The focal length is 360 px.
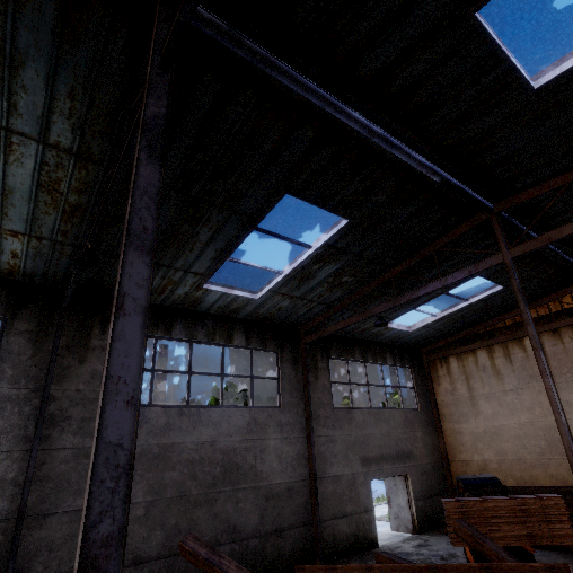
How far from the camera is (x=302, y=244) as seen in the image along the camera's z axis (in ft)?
31.4

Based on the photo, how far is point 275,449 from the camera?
466 inches

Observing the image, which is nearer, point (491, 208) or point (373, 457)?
point (491, 208)

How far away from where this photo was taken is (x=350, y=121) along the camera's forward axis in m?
6.11

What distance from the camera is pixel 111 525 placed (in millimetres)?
2250

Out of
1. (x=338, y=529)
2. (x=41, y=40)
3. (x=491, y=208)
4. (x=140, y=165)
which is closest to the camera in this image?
(x=140, y=165)

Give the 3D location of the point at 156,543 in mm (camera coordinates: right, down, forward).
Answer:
(-3246, 6444, 9040)

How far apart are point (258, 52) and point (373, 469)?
46.6ft

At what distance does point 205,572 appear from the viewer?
513cm

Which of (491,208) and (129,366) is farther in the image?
(491,208)

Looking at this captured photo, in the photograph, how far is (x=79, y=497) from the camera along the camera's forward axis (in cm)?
855

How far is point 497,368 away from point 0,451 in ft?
56.7

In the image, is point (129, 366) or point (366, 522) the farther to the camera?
point (366, 522)

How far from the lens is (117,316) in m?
2.74

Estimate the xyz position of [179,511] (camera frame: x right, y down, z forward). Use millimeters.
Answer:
(-2817, 6003, 9596)

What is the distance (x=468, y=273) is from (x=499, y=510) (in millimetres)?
5742

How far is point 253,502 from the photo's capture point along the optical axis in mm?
10779

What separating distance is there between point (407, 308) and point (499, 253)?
570 cm

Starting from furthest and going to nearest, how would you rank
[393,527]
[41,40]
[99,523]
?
[393,527] > [41,40] > [99,523]

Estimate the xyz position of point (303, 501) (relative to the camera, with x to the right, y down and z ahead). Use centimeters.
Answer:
(60, 710, 1172)

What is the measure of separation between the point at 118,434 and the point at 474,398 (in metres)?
17.2

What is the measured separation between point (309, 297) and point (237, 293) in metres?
2.44

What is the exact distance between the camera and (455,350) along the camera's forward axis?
17104 mm
